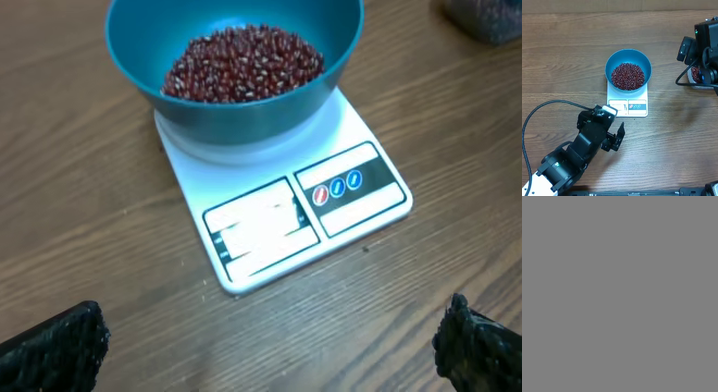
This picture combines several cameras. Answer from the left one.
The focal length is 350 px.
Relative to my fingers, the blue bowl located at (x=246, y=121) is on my left.
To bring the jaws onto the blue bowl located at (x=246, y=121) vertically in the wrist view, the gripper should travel 2.0 cm up.
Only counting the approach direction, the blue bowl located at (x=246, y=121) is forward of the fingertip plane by 13.6 cm.
